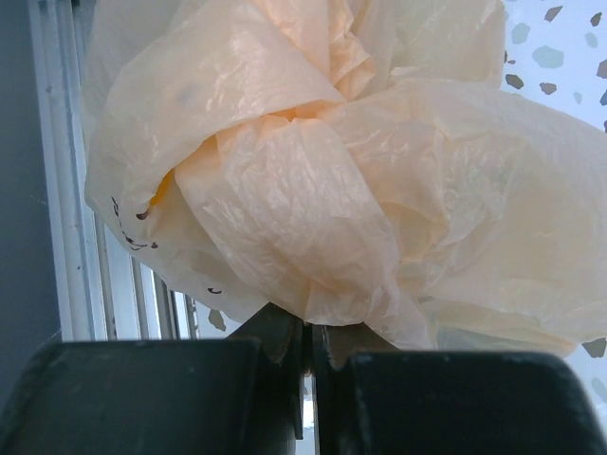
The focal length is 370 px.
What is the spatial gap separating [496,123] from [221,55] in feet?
0.247

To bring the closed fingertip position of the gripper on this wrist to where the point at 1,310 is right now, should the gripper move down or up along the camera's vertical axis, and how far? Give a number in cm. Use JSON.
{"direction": "down", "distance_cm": 4.9}

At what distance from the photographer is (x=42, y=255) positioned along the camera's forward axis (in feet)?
1.030

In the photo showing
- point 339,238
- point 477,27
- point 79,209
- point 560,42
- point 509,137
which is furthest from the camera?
point 79,209

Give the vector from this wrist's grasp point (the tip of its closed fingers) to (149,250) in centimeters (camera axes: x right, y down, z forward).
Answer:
(-5.1, -1.2, -2.9)

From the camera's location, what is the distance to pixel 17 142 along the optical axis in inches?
12.78

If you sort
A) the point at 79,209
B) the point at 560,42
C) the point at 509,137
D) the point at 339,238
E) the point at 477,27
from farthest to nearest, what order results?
the point at 79,209
the point at 560,42
the point at 477,27
the point at 509,137
the point at 339,238

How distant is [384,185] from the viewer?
0.289 feet

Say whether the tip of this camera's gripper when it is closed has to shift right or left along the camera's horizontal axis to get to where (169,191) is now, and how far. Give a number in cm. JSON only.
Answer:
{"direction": "left", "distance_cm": 3.6}

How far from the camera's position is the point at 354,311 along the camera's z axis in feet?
0.293

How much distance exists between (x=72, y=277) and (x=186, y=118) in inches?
11.41

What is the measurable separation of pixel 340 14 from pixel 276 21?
0.018 meters

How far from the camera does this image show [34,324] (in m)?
0.311

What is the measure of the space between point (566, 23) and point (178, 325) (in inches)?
14.18

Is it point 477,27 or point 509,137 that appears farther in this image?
point 477,27

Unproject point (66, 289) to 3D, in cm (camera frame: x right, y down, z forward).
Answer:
(-20.4, 4.7, 30.8)

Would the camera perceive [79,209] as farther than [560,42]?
Yes

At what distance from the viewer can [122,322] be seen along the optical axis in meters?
0.300

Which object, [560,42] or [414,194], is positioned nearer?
[414,194]

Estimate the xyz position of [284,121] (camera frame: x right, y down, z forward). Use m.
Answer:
(-0.006, -0.024, 0.082)

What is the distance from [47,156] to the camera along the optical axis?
31.9cm

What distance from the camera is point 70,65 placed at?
321 millimetres

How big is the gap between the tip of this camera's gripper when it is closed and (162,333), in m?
0.196

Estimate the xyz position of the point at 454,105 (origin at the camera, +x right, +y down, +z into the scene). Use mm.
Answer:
(38, -34, 98)

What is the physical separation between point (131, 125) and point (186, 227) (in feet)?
0.101

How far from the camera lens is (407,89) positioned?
0.310 ft

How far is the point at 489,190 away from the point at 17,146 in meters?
0.385
